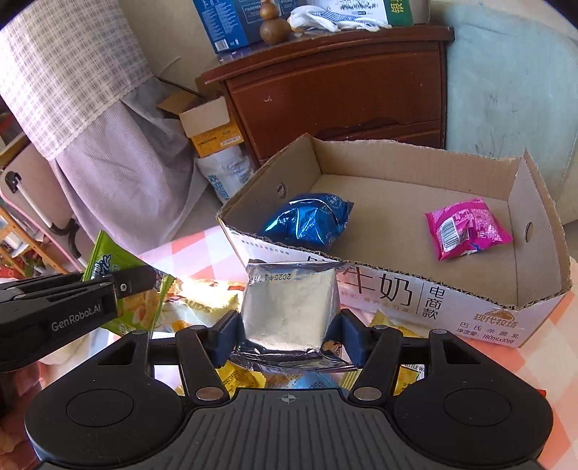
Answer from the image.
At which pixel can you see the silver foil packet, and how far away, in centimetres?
289,311, 12 cm
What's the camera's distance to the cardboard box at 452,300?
16 cm.
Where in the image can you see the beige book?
No beige book in view.
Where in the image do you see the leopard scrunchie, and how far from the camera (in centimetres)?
No leopard scrunchie in view.
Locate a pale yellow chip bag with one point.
206,307
